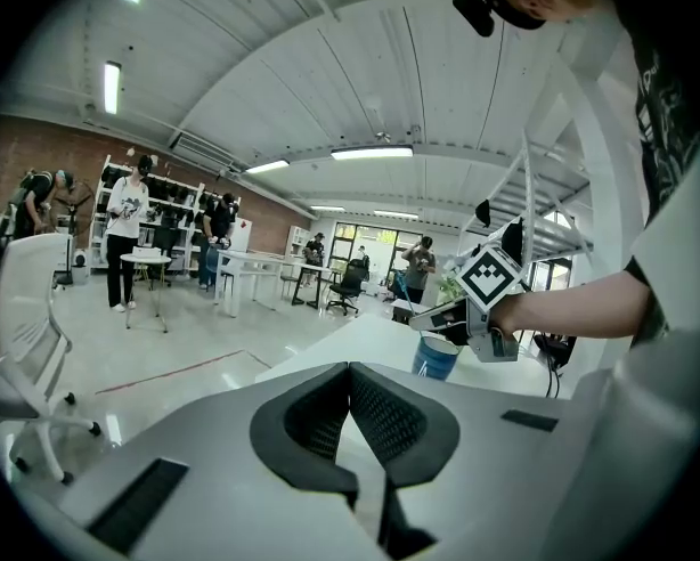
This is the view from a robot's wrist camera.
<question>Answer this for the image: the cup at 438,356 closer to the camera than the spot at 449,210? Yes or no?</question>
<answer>Yes</answer>
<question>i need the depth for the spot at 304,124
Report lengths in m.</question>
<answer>2.29</answer>
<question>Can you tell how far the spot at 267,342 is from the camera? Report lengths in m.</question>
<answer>1.80</answer>
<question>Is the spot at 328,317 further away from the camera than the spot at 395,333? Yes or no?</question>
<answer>Yes</answer>
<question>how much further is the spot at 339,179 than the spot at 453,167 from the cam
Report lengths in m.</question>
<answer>1.66</answer>
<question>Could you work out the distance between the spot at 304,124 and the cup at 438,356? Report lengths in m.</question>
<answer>3.55</answer>
